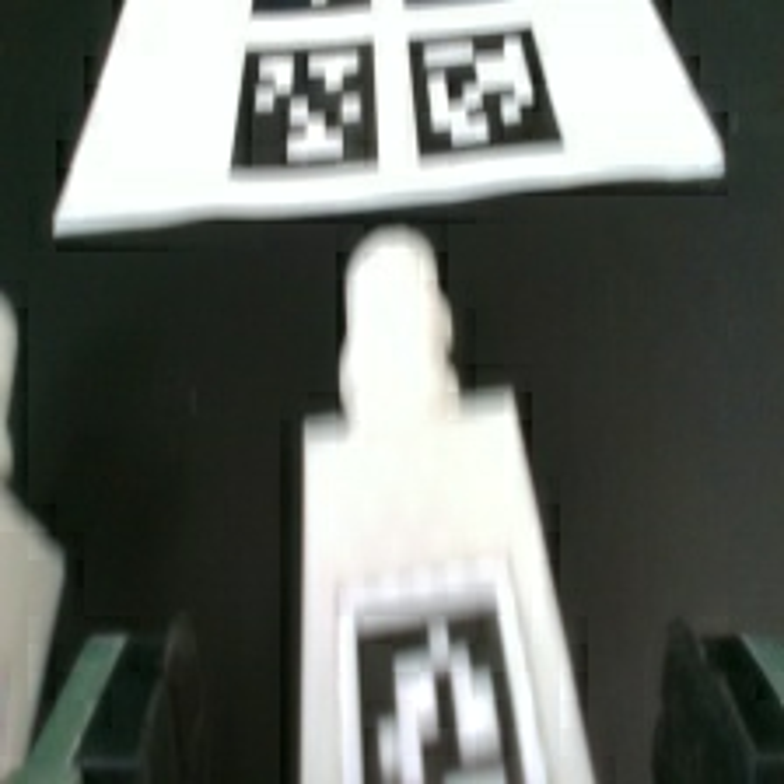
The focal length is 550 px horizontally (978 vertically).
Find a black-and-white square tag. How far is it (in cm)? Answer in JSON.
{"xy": [299, 106], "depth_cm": 19.4}
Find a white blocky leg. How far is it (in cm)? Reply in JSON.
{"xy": [421, 530], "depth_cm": 8.3}
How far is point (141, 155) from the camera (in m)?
0.185
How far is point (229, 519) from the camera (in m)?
0.126
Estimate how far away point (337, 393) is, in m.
0.141
